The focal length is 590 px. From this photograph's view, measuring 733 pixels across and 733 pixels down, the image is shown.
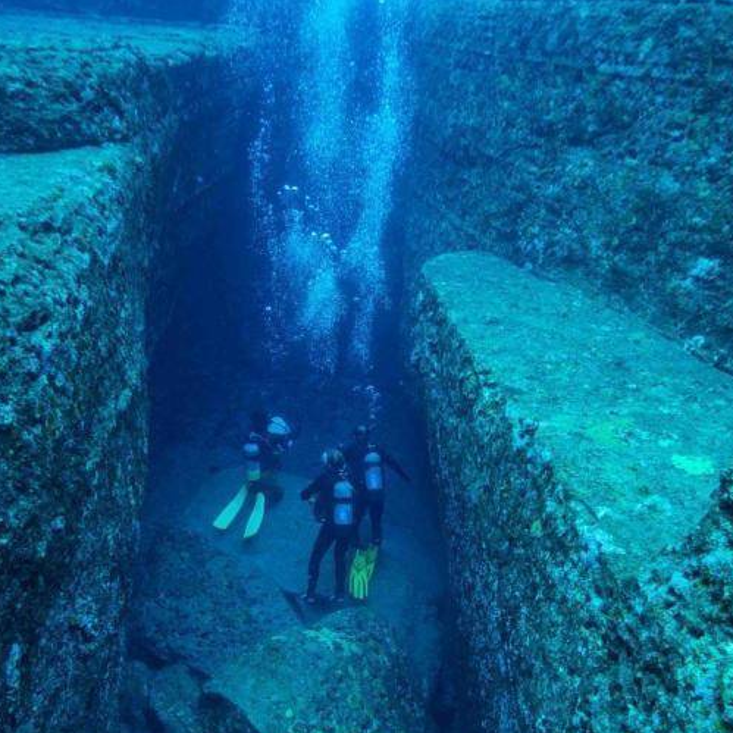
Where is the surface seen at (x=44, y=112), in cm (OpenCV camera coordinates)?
(-328, -260, 585)

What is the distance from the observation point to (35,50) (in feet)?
21.1

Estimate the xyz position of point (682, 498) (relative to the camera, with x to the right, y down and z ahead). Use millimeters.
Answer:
(2194, 915, 4240)

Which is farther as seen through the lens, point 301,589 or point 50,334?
point 301,589

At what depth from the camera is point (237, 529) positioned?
8.83 meters

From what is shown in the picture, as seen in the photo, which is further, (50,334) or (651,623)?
(50,334)

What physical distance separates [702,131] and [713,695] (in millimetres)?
6003

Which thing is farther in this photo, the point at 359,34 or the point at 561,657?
the point at 359,34

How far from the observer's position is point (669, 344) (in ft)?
21.5

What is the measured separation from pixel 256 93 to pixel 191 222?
7.67 m

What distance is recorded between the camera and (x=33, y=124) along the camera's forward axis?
5755 millimetres

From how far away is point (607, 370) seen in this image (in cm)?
593

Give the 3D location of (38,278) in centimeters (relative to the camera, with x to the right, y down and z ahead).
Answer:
(-225, -61, 396)

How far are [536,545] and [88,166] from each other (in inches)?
207

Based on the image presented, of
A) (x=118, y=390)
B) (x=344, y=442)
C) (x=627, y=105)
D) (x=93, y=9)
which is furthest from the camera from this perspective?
(x=93, y=9)

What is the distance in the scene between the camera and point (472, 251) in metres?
9.48

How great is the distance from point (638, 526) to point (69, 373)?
3958 mm

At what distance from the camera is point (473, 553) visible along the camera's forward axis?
578 cm

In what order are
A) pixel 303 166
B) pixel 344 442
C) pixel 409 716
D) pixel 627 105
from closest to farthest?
1. pixel 409 716
2. pixel 627 105
3. pixel 344 442
4. pixel 303 166

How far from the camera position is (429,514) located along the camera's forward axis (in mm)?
9616

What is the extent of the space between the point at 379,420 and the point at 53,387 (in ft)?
27.5

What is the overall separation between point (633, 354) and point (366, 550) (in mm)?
4403

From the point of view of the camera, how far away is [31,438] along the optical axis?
11.3ft
